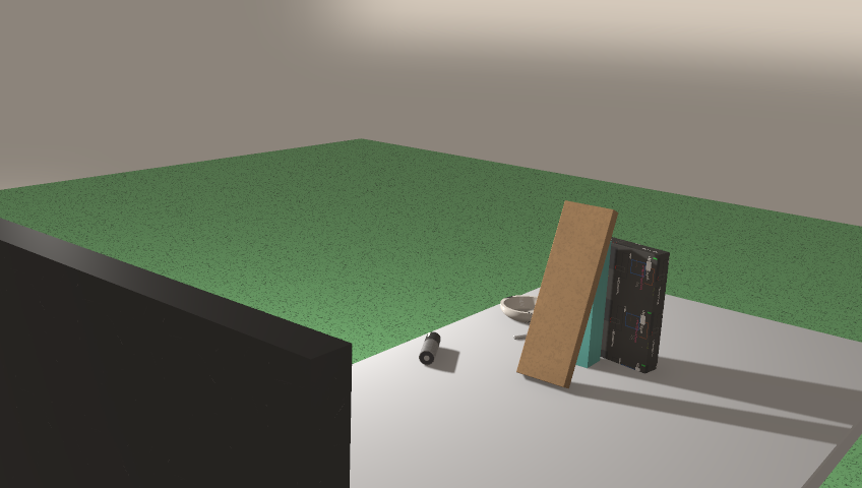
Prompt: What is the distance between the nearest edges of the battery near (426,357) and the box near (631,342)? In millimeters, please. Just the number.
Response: 196

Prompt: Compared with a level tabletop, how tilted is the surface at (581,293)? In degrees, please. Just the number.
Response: 66

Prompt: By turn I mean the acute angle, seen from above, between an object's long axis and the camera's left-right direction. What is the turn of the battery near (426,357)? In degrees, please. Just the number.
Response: 83

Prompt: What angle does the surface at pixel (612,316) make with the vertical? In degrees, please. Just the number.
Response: 0

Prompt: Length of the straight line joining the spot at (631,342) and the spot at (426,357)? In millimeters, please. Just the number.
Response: 272

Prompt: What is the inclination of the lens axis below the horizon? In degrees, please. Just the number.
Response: 15

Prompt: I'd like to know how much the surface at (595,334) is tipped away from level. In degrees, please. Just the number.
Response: 90

